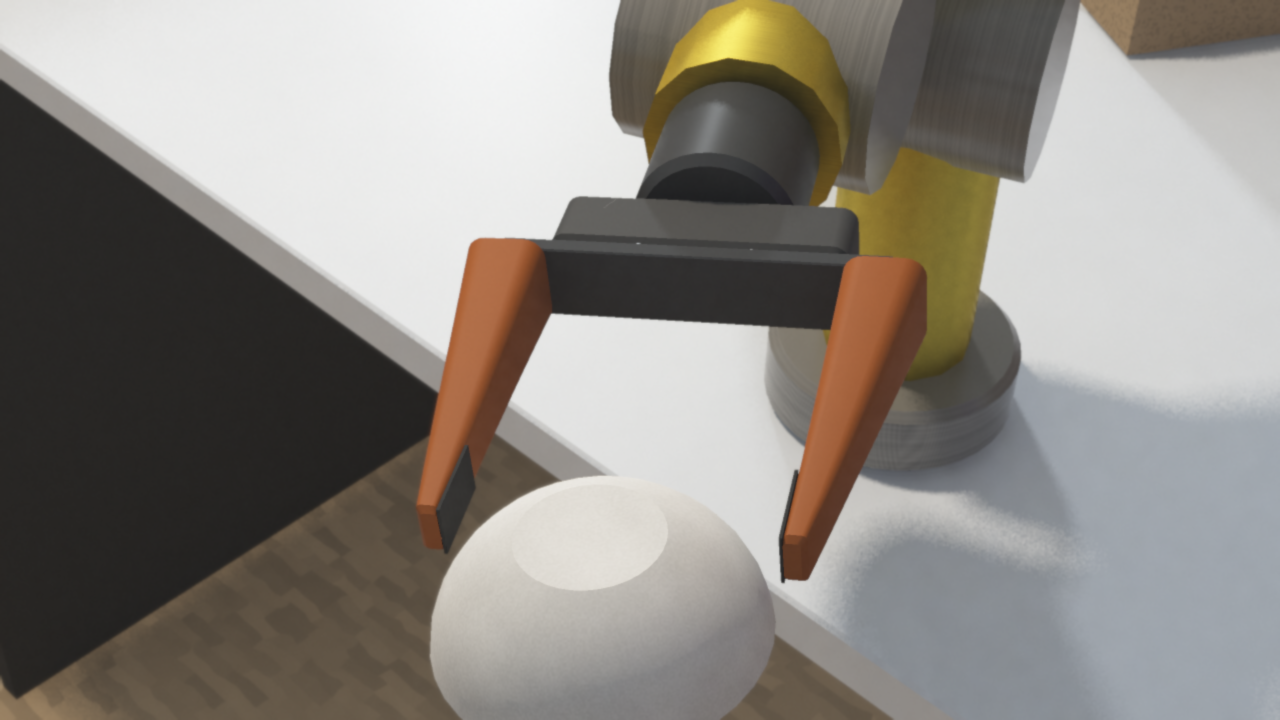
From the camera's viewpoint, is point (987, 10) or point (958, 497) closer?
point (987, 10)

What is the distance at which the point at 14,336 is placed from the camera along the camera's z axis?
4.823 ft

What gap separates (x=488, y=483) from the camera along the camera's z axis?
1.882 metres

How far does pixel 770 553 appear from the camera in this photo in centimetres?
81.1

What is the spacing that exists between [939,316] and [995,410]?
54 millimetres

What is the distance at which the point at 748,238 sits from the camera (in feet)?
1.873

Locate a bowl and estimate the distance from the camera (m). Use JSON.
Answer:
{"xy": [601, 609], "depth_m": 0.451}

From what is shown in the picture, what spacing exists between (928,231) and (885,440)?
0.321 feet

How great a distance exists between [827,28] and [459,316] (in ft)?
0.568

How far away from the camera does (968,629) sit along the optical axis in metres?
0.783

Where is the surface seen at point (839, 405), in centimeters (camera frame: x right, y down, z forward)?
(5.2, 1.2, 50.9)

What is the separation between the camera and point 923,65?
0.715 m

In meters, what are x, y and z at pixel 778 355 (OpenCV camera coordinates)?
(0.061, -0.002, 0.856)

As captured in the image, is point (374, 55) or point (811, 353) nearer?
point (811, 353)

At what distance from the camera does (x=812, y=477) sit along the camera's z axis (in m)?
0.489

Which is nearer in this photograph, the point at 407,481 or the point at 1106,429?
the point at 1106,429

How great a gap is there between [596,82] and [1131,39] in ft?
0.992

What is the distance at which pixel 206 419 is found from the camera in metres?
1.675
